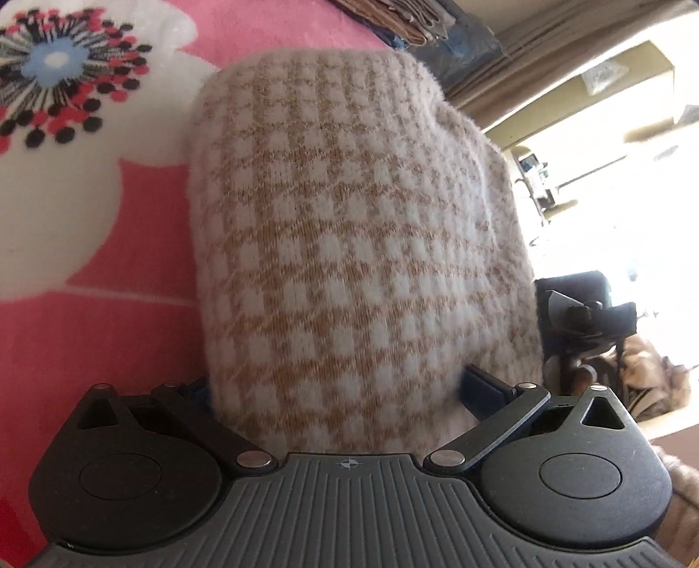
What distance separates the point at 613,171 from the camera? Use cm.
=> 157.4 centimeters.
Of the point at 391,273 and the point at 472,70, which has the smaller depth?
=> The point at 391,273.
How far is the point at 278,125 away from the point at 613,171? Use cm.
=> 243.6 centimeters.
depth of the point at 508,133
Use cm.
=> 144.9 centimeters.
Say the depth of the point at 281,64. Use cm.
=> 11.5 centimeters.
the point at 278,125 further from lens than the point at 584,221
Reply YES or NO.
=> NO.
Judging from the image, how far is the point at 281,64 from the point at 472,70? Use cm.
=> 151.1 centimeters.
